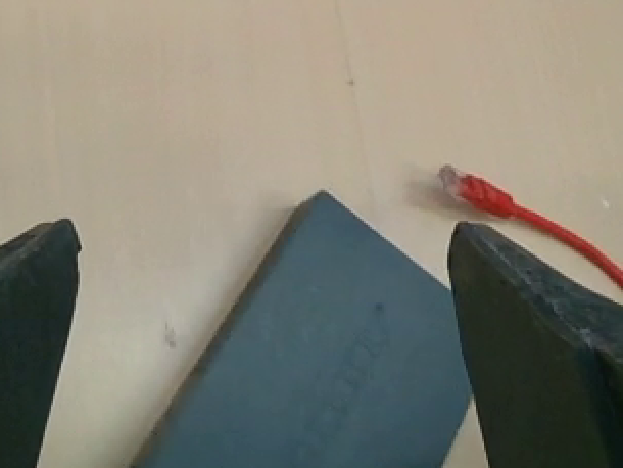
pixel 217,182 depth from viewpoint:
33.0 centimetres
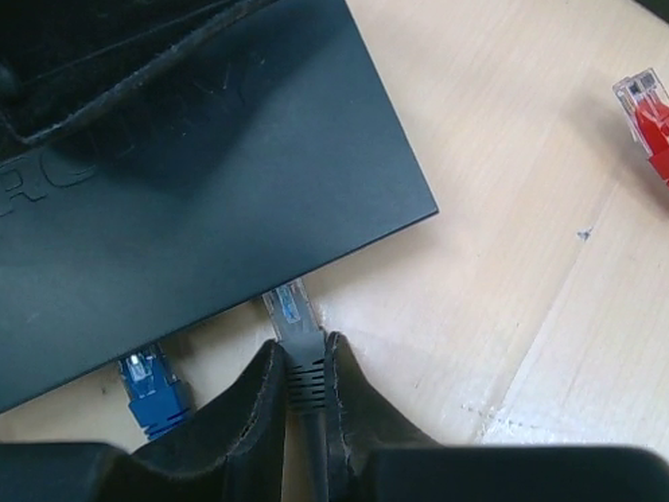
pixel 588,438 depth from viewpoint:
14.1 centimetres
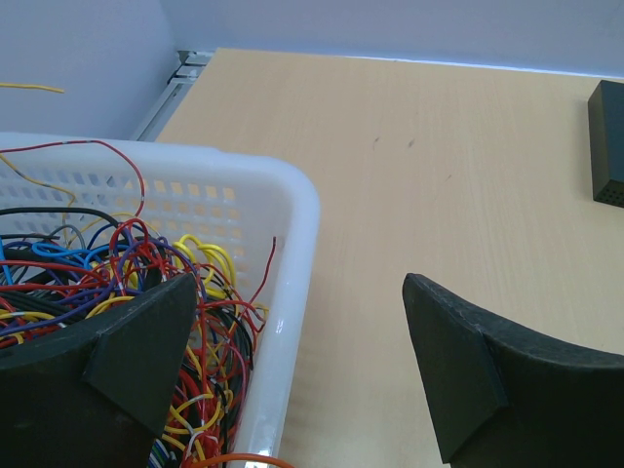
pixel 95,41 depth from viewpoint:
36.5 centimetres
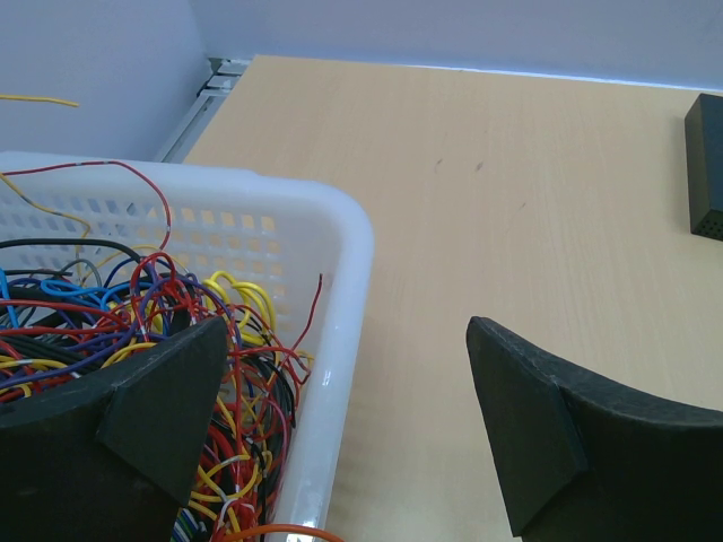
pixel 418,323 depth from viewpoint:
27.6 centimetres
